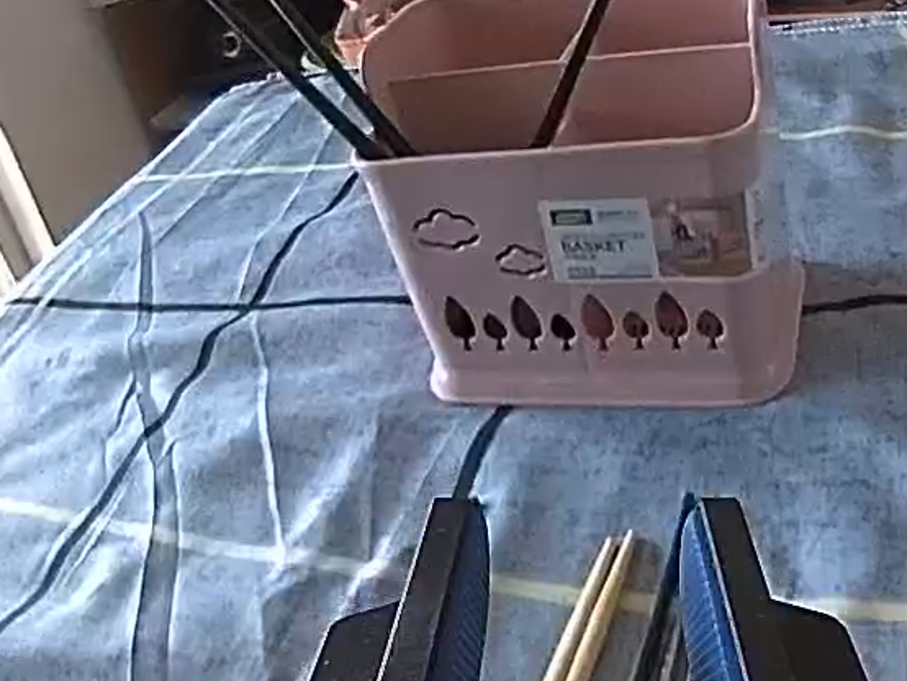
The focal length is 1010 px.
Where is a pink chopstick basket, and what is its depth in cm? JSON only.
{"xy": [614, 262], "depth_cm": 35.6}
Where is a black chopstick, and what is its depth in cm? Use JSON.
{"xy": [560, 99], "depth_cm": 34.1}
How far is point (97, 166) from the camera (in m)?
1.620
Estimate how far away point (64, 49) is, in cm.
152.1
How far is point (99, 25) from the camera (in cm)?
158.2
